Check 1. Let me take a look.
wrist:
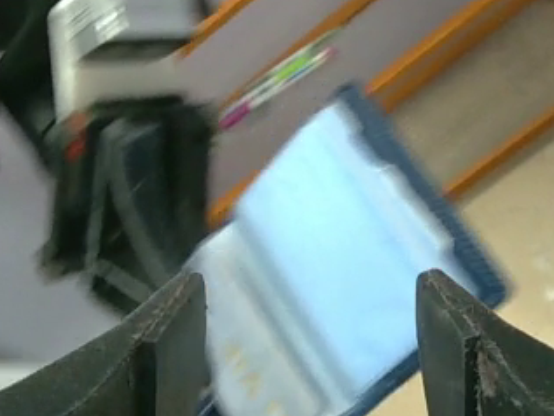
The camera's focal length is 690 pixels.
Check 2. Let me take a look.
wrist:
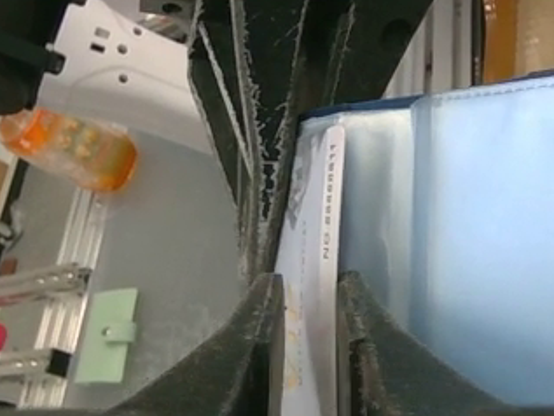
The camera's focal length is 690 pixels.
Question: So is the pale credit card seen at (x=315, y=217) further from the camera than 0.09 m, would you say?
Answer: yes

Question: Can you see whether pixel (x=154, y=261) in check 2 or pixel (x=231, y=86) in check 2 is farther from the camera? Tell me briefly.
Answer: My answer is pixel (x=154, y=261) in check 2.

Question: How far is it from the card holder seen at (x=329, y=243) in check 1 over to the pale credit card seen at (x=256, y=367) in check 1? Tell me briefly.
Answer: Roughly 0.068 m in a straight line.

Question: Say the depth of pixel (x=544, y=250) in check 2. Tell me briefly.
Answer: Somewhere near 0.112 m.

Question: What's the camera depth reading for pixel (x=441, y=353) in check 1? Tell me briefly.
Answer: 0.118 m from the camera.

